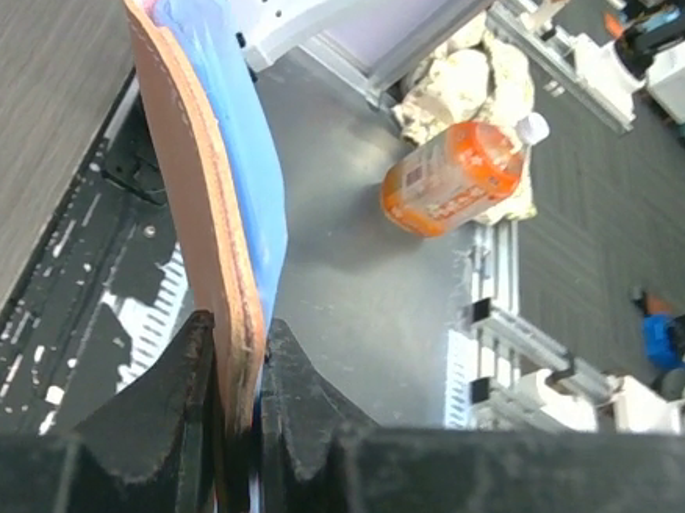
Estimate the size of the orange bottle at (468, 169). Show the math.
Real size ≈ 20.2 cm
Opposite edges: (392, 220), (543, 119)
Size in the image = √((543 − 392)² + (220 − 119)²) = 182 px
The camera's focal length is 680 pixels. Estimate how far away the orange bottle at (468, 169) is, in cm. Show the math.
Distance from the camera = focal length × real size ÷ size in the image = 680 × 20.2 ÷ 182 = 75.5 cm
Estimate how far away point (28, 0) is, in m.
0.657
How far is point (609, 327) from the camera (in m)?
2.751
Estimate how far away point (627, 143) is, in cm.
376.4
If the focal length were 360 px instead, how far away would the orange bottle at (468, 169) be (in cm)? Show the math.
Distance from the camera = focal length × real size ÷ size in the image = 360 × 20.2 ÷ 182 = 40.0 cm
